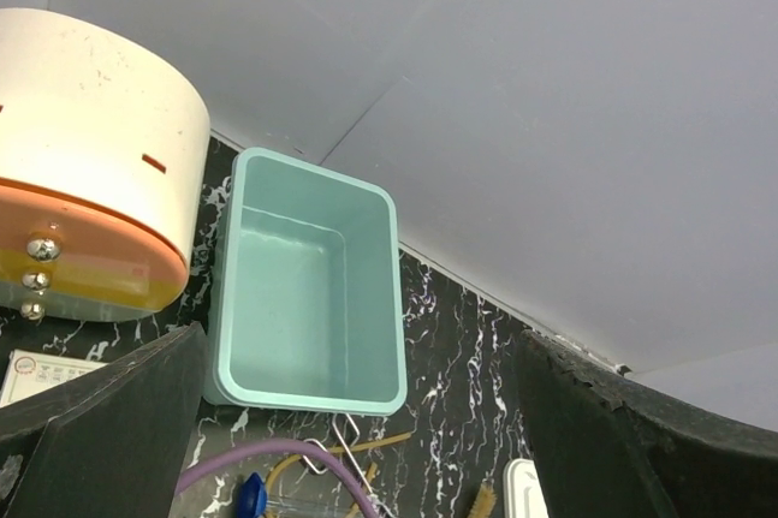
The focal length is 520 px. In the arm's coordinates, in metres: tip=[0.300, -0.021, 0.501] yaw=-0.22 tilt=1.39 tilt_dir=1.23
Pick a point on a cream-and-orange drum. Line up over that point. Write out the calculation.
Cream-and-orange drum: at (45, 140)
Where the gripper would land: (99, 482)
Offset right in the picture: about -0.113 m
Offset up in the picture: about 0.195 m
Picture right, in the arm's axes = (cos(yaw), sin(yaw)) = (cos(-0.22), sin(-0.22)) = (0.976, -0.218)
Picture up, in the arm's axes = (-sin(yaw), cos(yaw)) = (0.218, 0.976)
Move = offset right * picture right + offset up * picture up = -0.113 * (0.976, -0.218) + 0.195 * (0.218, 0.976) = (-0.068, 0.215) m
New position = tip + move = (0.300, -0.021) + (-0.068, 0.215) = (0.232, 0.194) m
Length of the move = sqrt((-0.068)^2 + 0.215^2) = 0.225 m
Lined up before the move (within 0.02 m)? 0.225 >= 0.02, so no
